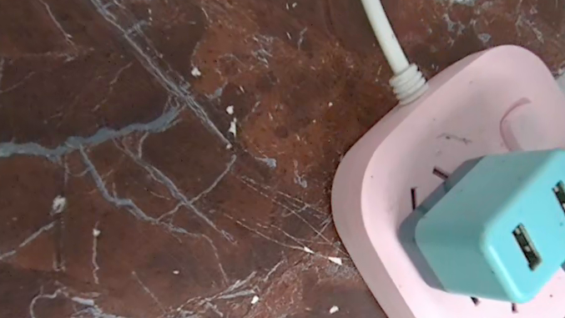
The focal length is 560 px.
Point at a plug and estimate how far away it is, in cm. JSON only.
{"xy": [512, 211], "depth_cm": 15.9}
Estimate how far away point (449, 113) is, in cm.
19.4
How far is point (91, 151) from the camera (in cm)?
17.5
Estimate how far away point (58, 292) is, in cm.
17.3
